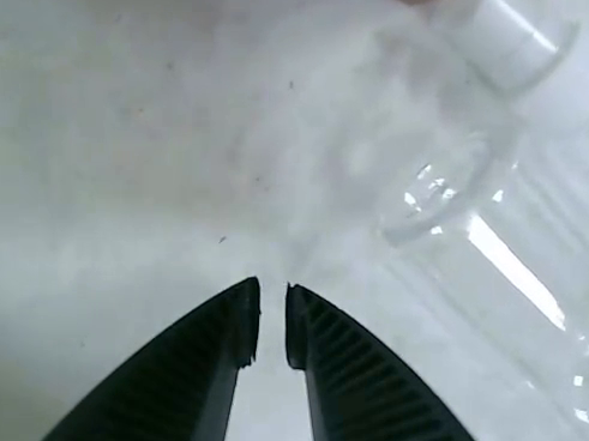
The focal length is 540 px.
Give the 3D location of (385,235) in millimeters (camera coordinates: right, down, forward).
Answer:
(27, 4, 157)

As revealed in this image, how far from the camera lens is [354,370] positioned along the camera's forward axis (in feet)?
0.34

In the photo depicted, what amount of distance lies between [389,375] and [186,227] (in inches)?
2.95

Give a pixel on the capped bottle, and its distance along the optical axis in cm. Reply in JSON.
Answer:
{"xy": [529, 254], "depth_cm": 16.2}

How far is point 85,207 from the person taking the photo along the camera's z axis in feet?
0.49

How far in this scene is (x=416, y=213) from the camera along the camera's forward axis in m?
0.16

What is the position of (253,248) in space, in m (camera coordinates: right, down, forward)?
(-0.012, 0.008, 0.154)

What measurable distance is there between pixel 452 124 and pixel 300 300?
68 millimetres

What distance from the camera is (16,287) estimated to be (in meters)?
0.15

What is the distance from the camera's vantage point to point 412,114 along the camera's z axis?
0.496 feet

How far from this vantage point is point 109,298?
154 mm

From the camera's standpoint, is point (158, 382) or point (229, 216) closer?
point (158, 382)

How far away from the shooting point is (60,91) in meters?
0.14

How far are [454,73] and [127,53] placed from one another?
0.09 m

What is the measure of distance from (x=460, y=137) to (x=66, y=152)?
0.354 ft

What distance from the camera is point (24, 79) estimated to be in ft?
0.46
